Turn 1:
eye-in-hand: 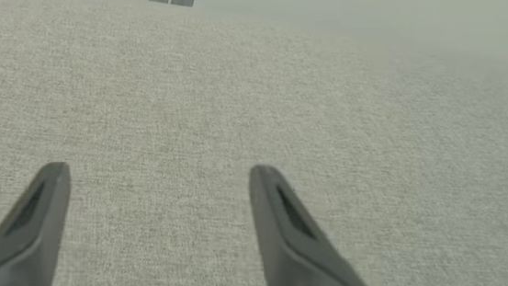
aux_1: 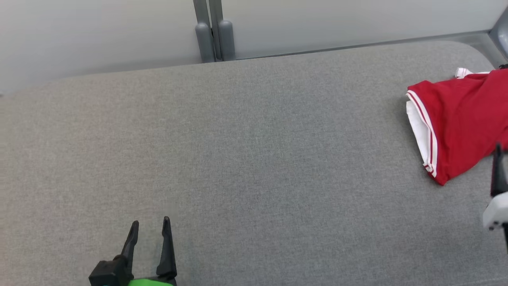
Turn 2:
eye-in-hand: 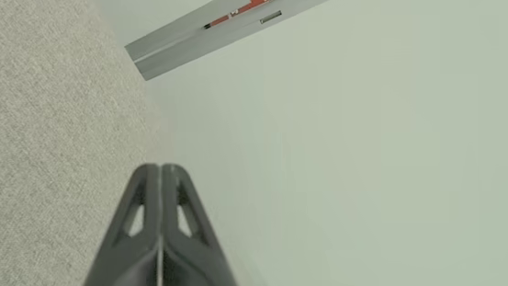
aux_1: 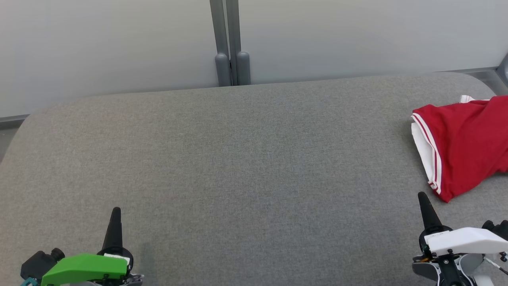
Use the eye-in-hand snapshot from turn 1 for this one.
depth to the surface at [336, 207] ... 243 millimetres.
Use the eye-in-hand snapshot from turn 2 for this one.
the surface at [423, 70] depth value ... 837 millimetres.
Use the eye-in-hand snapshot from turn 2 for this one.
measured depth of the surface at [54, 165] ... 236 millimetres.
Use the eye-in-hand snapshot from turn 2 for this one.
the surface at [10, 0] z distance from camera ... 251 millimetres.
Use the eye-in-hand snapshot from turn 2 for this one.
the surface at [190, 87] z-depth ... 811 millimetres.
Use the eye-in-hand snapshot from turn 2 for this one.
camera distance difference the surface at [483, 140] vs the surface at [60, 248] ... 706 millimetres.
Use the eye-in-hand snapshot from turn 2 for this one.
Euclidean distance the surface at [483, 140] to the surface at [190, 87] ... 546 millimetres.
